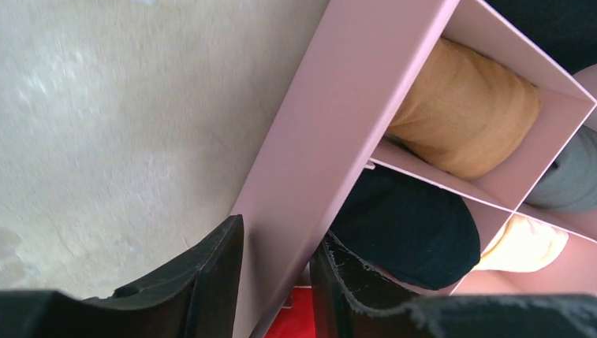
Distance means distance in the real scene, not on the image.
| the point at (23, 114) → the point at (298, 178) length | 11.3 cm |
| the point at (399, 168) / the point at (40, 140) distance | 14.7 cm |
| Euclidean the point at (402, 7)–the point at (340, 66) | 2.9 cm |
